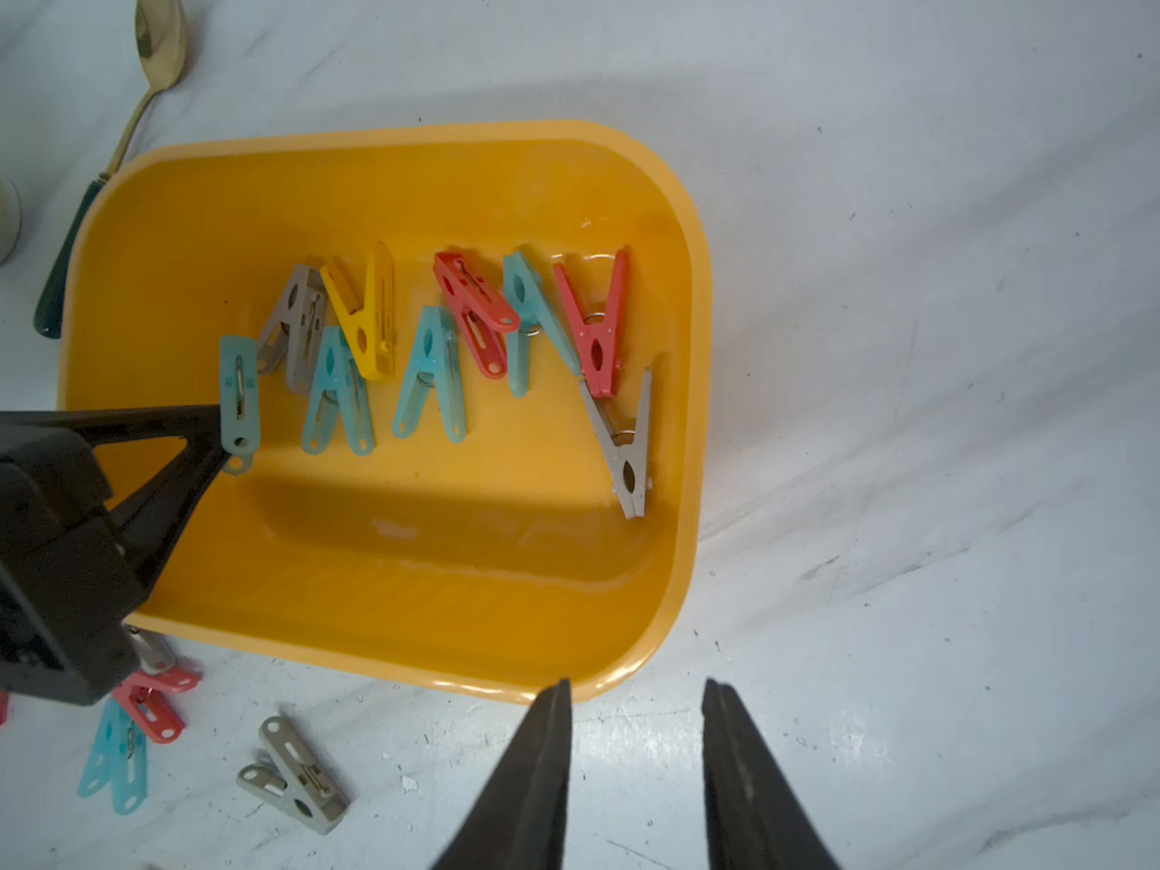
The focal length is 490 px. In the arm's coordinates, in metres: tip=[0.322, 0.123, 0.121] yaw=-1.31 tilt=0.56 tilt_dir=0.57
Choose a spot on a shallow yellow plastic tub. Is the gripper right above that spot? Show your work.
Shallow yellow plastic tub: pixel (439, 563)
Going straight down, the gripper lands at: (671, 641)
Error right in the image ≈ -0.112 m
Error up in the image ≈ 0.005 m
Image right, in the arm's axes = (cos(yaw), sin(yaw)) = (cos(-1.31), sin(-1.31)) = (0.258, -0.966)
Image up, in the arm's axes = (-sin(yaw), cos(yaw)) = (0.966, 0.258)
Move = error right × image right + error up × image up = -0.112 × (0.258, -0.966) + 0.005 × (0.966, 0.258) = (-0.024, 0.109) m
Target = tip + move = (0.322, 0.123) + (-0.024, 0.109) = (0.298, 0.232) m
Distance to move = √((-0.024)² + 0.109²) = 0.112 m
Lined up (within 0.02 m)? 0.112 ≥ 0.02, so no
